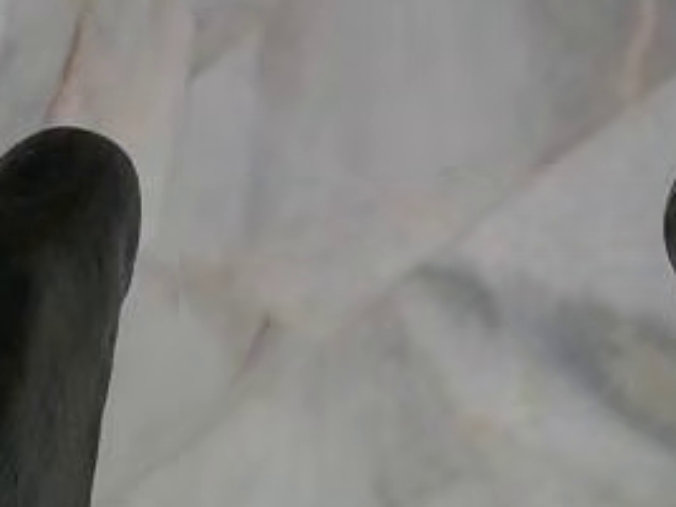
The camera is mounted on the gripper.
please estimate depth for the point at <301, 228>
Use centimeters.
about 90.5 cm
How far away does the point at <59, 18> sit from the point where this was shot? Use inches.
about 45.5 in
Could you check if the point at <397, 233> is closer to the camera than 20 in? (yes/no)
no
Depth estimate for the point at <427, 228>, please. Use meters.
about 0.838 m
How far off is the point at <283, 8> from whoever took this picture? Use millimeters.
about 970 mm
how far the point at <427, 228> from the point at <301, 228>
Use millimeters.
about 124 mm
